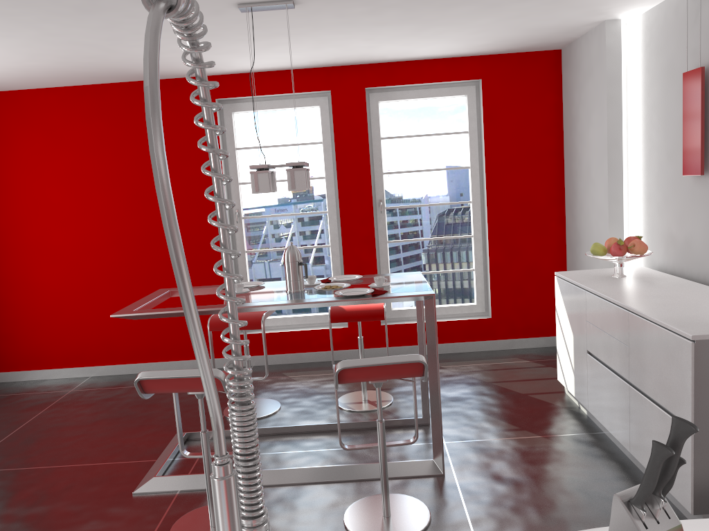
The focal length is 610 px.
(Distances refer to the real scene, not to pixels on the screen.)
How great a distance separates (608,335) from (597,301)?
228mm

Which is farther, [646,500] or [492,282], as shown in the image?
[492,282]

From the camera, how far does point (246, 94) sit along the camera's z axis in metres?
5.31

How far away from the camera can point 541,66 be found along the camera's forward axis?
17.2 ft

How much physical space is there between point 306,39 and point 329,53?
55cm

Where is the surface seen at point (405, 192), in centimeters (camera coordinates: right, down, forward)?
(46, -66, 554)

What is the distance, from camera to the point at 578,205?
5.08m

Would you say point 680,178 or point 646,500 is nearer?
point 646,500

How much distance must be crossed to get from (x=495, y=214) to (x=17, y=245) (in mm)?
4278

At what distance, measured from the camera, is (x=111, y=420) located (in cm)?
449

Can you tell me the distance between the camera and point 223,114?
5.47 metres

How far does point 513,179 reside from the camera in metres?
5.38

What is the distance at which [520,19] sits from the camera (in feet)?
13.4

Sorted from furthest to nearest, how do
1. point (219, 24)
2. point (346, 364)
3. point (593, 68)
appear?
point (593, 68), point (219, 24), point (346, 364)

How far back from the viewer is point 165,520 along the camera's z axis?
10.0 ft

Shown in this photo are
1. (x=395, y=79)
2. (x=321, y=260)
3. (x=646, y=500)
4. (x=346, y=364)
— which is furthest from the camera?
(x=321, y=260)

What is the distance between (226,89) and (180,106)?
0.43 meters

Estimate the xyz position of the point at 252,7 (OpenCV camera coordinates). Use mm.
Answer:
(-555, -1406, 3338)

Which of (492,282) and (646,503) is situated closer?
(646,503)

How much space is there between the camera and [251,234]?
18.4 ft

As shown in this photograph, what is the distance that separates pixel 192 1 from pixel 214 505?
51 centimetres

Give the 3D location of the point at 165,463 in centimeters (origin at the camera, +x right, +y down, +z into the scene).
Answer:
(-111, 116, 360)

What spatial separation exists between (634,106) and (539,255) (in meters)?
1.54
